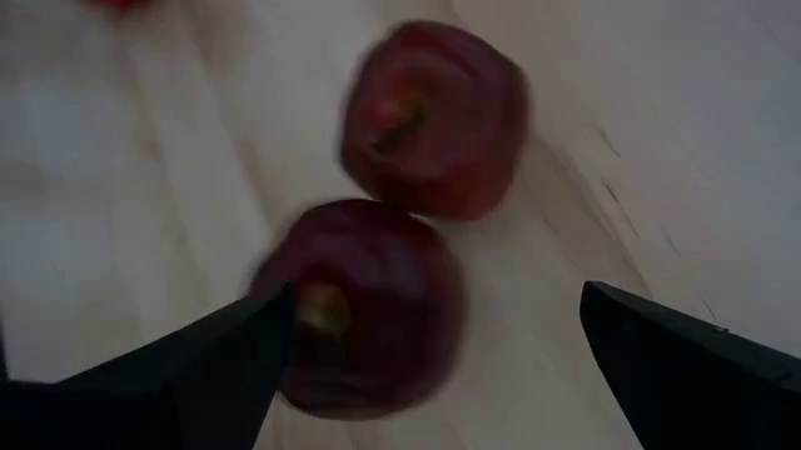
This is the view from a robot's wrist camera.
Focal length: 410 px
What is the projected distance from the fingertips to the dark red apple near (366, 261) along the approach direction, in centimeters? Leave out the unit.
1.0
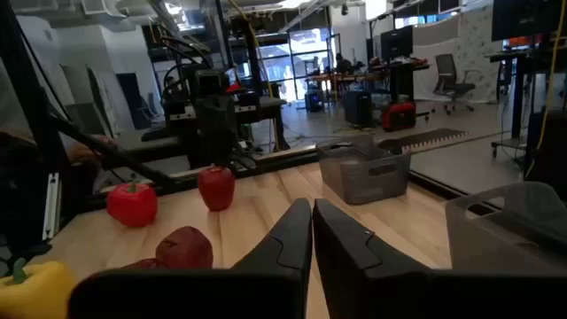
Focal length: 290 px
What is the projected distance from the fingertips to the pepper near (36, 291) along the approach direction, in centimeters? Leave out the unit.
14.3
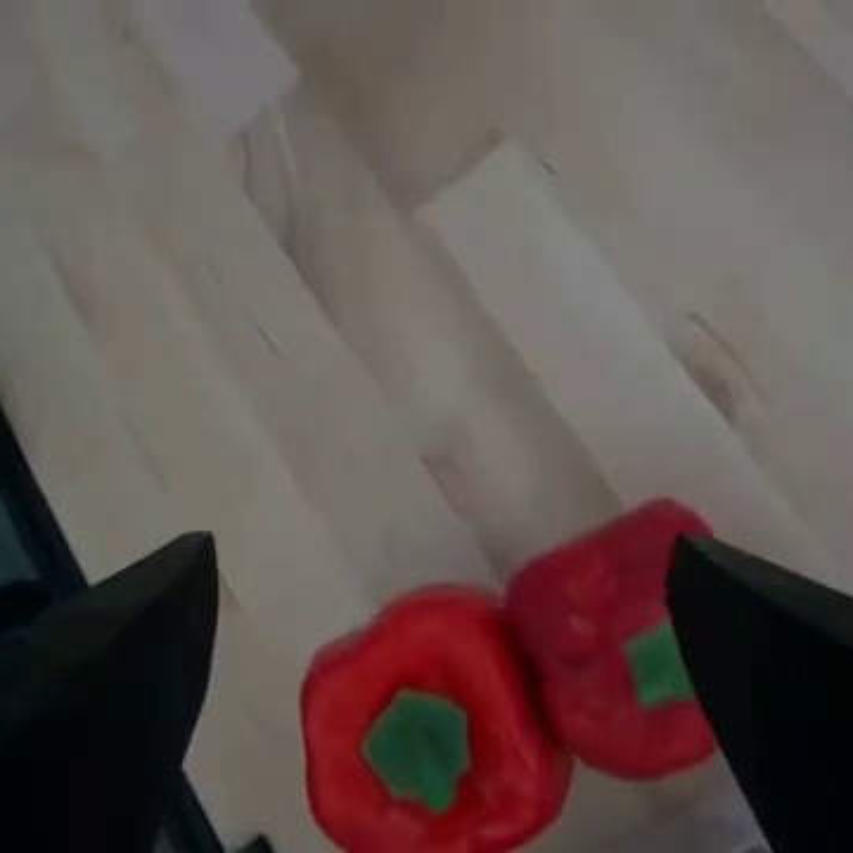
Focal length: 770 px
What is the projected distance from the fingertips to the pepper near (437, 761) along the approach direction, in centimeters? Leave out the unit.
6.2
